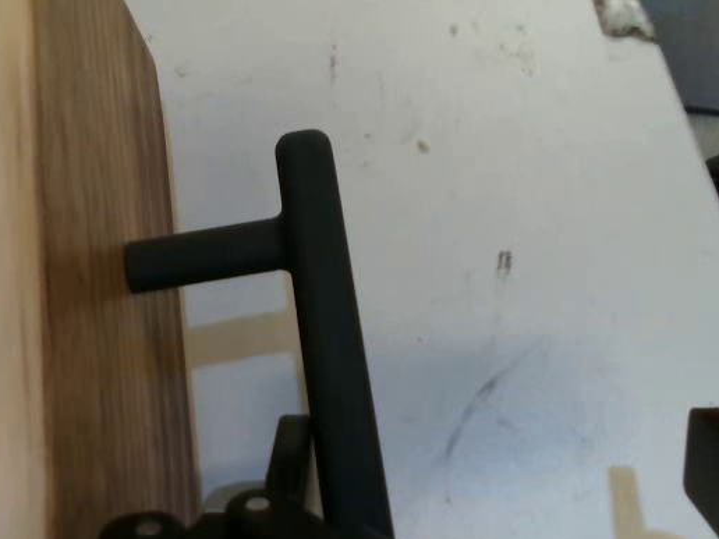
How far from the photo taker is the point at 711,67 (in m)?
0.99

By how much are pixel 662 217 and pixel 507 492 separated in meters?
0.10

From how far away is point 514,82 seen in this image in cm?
29.3

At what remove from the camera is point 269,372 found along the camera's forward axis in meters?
0.27

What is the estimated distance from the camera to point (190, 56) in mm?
310

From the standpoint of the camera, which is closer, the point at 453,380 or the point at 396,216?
the point at 453,380

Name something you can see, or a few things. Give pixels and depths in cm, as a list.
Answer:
- black T-bar handle (321,333): 17.9 cm

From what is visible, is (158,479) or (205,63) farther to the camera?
(205,63)

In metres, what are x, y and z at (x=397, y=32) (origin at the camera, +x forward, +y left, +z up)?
(0.305, -0.014, 0.085)

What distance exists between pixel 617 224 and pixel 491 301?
0.05 metres

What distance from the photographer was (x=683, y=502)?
241 millimetres

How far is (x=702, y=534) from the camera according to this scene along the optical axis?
237mm

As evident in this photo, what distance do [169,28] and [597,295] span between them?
0.595 ft

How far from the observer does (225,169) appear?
29.2 cm

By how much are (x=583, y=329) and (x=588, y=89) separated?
3.33 inches

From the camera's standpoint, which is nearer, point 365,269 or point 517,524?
point 517,524

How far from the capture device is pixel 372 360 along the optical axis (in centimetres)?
26.4

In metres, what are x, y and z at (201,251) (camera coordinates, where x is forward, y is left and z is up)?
(0.200, 0.038, 0.004)
